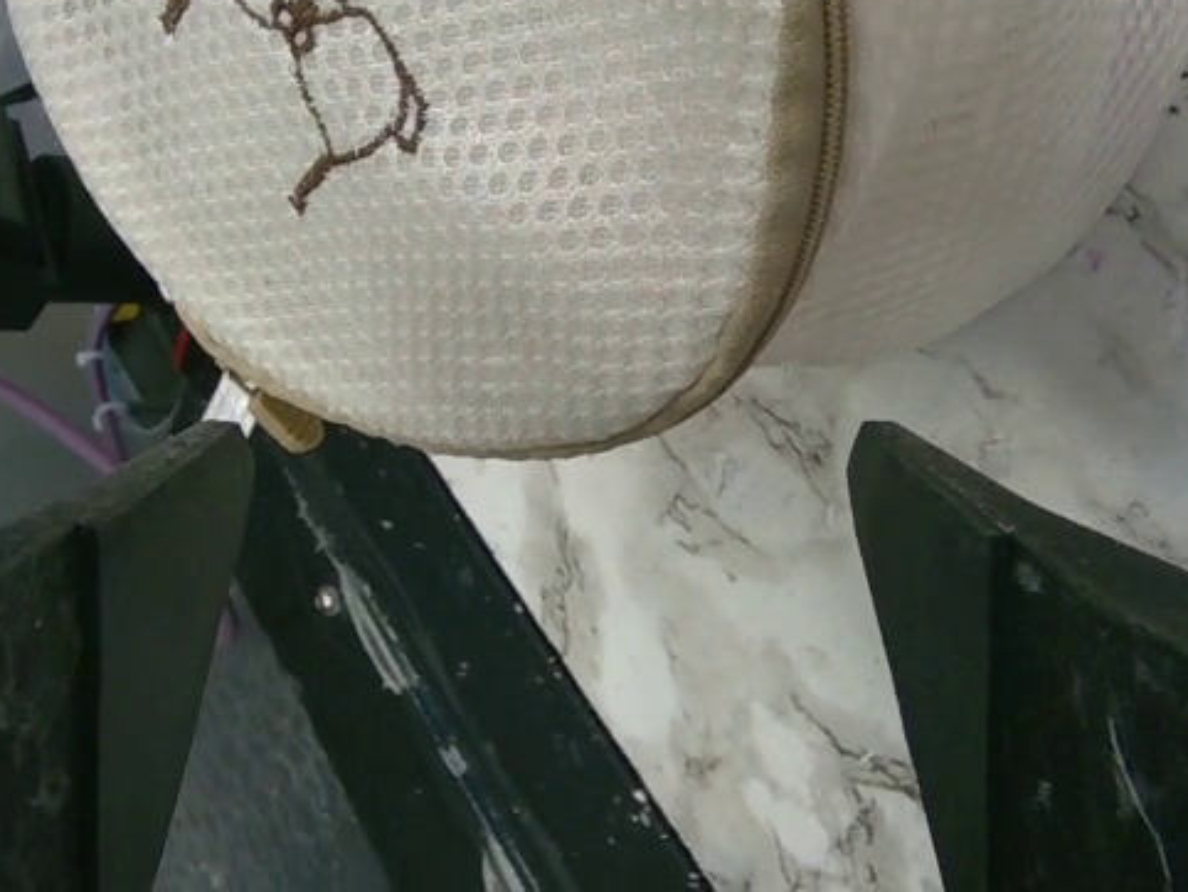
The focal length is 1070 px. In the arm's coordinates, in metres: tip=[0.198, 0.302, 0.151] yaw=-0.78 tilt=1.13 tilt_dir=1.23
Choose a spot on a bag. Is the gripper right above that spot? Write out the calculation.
Bag: pixel (575, 80)
Where the gripper would land: (596, 436)
Offset right in the image ~ 0.013 m
Offset up in the image ~ 0.047 m
Image right, in the arm's axes = (cos(yaw), sin(yaw)) = (cos(-0.78), sin(-0.78)) = (0.711, -0.703)
Image up, in the arm's axes = (-sin(yaw), cos(yaw)) = (0.703, 0.711)
Move = offset right * image right + offset up * image up = 0.013 * (0.711, -0.703) + 0.047 * (0.703, 0.711) = (0.042, 0.024) m
Goal = tip + move = (0.198, 0.302) + (0.042, 0.024) = (0.240, 0.326) m
Length of the move = sqrt(0.042**2 + 0.024**2) = 0.048 m
Lined up (within 0.02 m)? 0.048 >= 0.02, so no
